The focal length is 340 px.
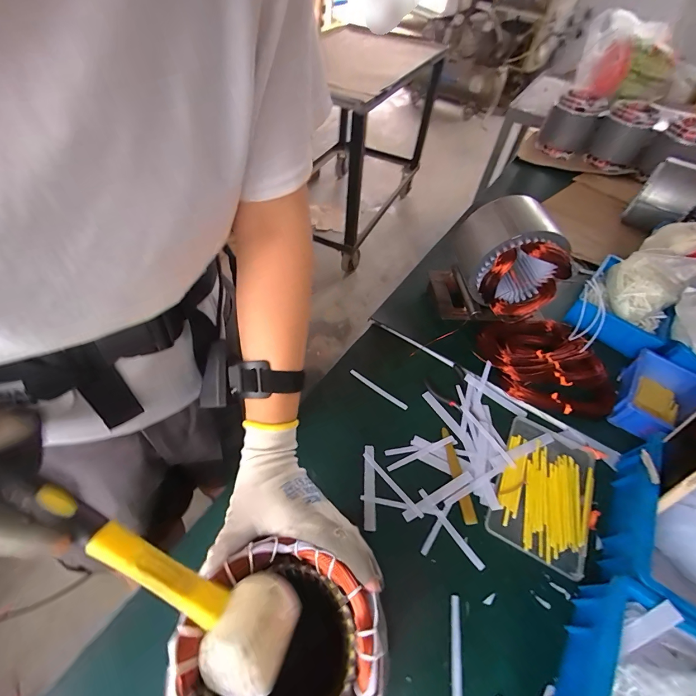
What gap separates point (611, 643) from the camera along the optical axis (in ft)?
1.07

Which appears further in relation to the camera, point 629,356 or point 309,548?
point 629,356

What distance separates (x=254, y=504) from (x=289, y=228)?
24.0 cm

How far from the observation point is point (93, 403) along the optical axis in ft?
0.93

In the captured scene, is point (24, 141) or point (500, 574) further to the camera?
point (500, 574)

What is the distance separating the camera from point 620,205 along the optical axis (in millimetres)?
918

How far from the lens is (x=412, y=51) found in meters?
1.59

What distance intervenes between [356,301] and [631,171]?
1156 mm

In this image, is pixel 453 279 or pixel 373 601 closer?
pixel 373 601

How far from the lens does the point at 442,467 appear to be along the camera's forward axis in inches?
18.92

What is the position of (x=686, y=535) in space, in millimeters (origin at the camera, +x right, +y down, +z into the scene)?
(395, 219, 393)

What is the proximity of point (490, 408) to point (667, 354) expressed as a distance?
31.3 cm

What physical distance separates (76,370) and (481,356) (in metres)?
0.53

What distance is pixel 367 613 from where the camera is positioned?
0.784 ft

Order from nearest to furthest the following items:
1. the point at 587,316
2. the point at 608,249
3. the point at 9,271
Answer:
the point at 9,271 < the point at 587,316 < the point at 608,249

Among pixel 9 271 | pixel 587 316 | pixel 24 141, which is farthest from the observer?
pixel 587 316

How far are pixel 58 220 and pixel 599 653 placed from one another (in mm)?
552

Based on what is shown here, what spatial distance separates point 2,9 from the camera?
0.11m

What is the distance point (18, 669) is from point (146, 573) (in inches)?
46.23

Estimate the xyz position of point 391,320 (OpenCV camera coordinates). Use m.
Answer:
(0.082, -0.051, 0.634)

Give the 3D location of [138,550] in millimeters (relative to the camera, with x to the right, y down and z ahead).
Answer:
(-141, 136, 227)

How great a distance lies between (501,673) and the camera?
0.35 metres

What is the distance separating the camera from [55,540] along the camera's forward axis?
21.3 centimetres
